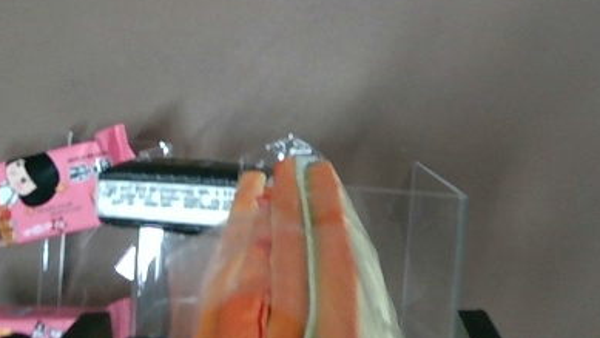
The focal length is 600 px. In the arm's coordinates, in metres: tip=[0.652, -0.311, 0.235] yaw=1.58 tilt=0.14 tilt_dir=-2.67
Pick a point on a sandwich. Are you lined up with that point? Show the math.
Sandwich: at (292, 314)
Where the gripper would land: (292, 313)
Error right in the picture ≈ 0.000 m
Error up in the picture ≈ -0.001 m
Picture right, in the arm's axes = (cos(yaw), sin(yaw)) = (cos(1.58), sin(1.58)) = (-0.009, 1.000)
Picture up, in the arm's axes = (-sin(yaw), cos(yaw)) = (-1.000, -0.009)
Move = error right × picture right + error up × picture up = 0.000 × (-0.009, 1.000) + (-0.001) × (-1.000, -0.009) = (0.001, 0.000) m
New position = tip + move = (0.652, -0.311) + (0.001, 0.000) = (0.653, -0.311) m
Distance to move = √(0.001² + 0.000²) = 0.001 m
Lined up (within 0.02 m)? 0.001 < 0.02, so yes
